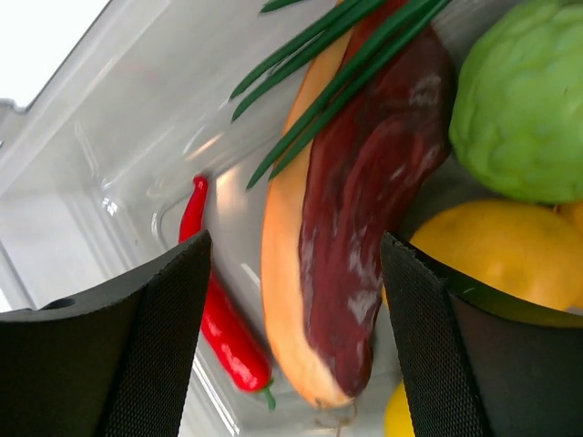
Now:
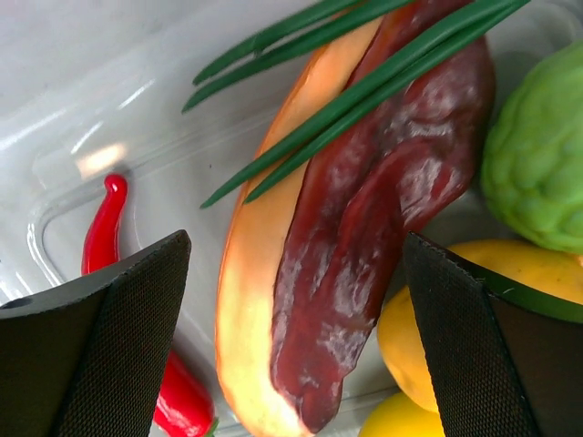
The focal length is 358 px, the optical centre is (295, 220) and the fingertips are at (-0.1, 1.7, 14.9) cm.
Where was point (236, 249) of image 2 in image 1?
[269, 220]
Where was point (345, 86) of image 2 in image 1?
[327, 86]
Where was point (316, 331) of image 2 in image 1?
[337, 291]
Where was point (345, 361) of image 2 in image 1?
[363, 321]
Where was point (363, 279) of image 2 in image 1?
[368, 243]
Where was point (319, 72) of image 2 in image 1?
[310, 79]
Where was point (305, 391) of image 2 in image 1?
[335, 351]
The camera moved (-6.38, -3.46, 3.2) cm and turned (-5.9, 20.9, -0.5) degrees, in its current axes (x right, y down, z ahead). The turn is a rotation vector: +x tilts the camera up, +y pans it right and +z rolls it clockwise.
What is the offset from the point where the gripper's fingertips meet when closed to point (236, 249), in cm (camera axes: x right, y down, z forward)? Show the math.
Same point in image 1: (269, 220)
Lens distortion: small
Without the rotation = (269, 220) rotated by (5.9, -20.9, 0.5) degrees = (127, 180)
Disparity in x = 127 - 236 = -109 px
Pixels from centre = 127 - 295 = -168 px
Depth = (focal length * move right - pixels from centre * move ahead) / disparity = (358 * (-6.38) - (-168) * 3.2) / (-109) = (-2284.04 - (-537.6)) / (-109) = -1746.44 / (-109) = 16.0 cm
Right of the camera = (x - centre x) * depth / focal length = (236 - 295) * 16.0 / 358 = -2.6 cm
Down from the camera = (y - centre y) * depth / focal length = (249 - 220) * 16.0 / 358 = 1.3 cm
Offset = (right, down, depth) - fingertips = (-2.6, 1.3, 16.0) - (-0.1, 1.7, 14.9) = (-2.5, -0.4, 1.1) cm
Would the fingertips close on that exact spot? maybe
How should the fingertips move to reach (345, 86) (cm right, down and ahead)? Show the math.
Same point in image 1: (327, 86)
Lens distortion: small
Without the rotation = (327, 86) rotated by (5.9, -20.9, 0.5) degrees = (193, 36)
Disparity in x = 193 - 345 = -152 px
Pixels from centre = 193 - 295 = -102 px
Depth = (focal length * move right - pixels from centre * move ahead) / disparity = (358 * (-6.38) - (-102) * 3.2) / (-152) = (-2284.04 - (-326.4)) / (-152) = -1957.64 / (-152) = 12.9 cm
Right of the camera = (x - centre x) * depth / focal length = (345 - 295) * 12.9 / 358 = 1.8 cm
Down from the camera = (y - centre y) * depth / focal length = (86 - 220) * 12.9 / 358 = -4.8 cm
Offset = (right, down, depth) - fingertips = (1.8, -4.8, 12.9) - (-0.1, 1.7, 14.9) = (1.9, -6.5, -2.0) cm
Would the fingertips close on that exact spot? no
